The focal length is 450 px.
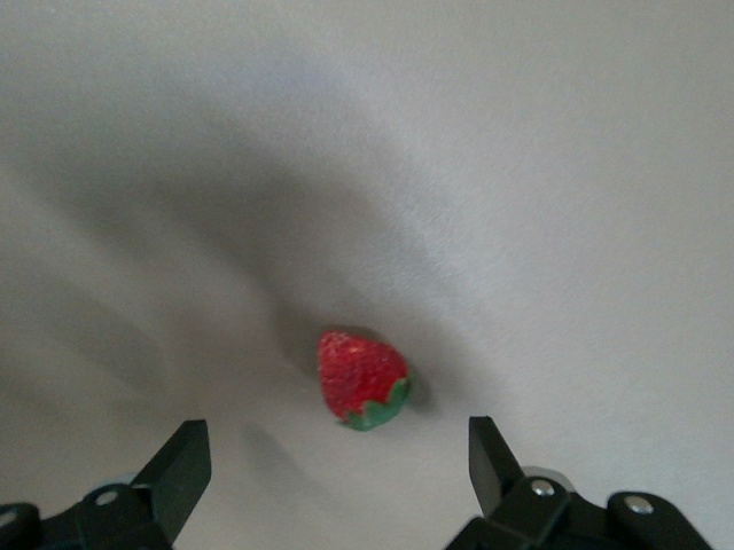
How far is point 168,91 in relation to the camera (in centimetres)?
14.6

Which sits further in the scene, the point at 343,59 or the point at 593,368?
the point at 593,368

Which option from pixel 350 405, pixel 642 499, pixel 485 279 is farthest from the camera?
pixel 485 279

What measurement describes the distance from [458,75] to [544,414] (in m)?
0.14

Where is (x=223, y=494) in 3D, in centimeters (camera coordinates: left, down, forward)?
(5.7, 8.4, 17.0)

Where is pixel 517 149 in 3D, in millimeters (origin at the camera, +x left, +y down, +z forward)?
(-54, -47, 161)

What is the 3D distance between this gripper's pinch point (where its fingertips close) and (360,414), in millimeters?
25

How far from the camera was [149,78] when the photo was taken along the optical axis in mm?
144

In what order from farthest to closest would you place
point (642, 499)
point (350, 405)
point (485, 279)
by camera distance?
1. point (485, 279)
2. point (350, 405)
3. point (642, 499)

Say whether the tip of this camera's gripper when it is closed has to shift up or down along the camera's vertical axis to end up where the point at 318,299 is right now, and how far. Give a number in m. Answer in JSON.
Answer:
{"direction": "up", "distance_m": 0.051}

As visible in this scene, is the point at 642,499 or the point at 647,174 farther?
the point at 647,174

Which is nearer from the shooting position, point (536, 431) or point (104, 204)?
point (104, 204)

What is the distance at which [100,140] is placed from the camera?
0.15m

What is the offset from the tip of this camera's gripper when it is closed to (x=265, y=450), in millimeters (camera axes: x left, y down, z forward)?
(29, 7, 6)

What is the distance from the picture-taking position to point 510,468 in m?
0.12

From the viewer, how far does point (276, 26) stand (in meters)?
0.15

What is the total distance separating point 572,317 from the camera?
0.570 feet

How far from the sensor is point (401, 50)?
5.98 inches

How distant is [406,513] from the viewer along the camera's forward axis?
0.589 feet

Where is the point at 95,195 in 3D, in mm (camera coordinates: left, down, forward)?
(93, -28, 149)

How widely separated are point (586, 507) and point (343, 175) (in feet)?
0.40

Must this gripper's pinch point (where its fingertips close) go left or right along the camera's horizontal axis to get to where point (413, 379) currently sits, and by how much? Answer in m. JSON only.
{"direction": "right", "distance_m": 0.028}

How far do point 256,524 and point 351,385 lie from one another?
7.7 centimetres

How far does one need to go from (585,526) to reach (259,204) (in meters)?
0.13

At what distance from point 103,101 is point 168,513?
129 mm

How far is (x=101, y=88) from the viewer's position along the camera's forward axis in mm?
143
